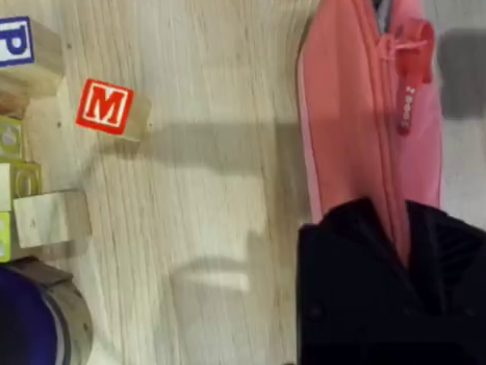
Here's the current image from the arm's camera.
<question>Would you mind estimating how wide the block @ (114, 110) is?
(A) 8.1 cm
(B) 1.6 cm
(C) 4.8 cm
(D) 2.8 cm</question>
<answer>(D) 2.8 cm</answer>
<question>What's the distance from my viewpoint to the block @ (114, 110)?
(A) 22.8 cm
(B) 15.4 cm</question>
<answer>(A) 22.8 cm</answer>
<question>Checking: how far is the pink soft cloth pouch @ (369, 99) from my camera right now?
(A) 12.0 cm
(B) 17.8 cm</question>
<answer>(B) 17.8 cm</answer>
